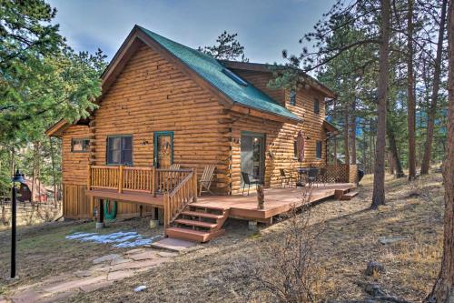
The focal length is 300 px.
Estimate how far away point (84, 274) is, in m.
5.545
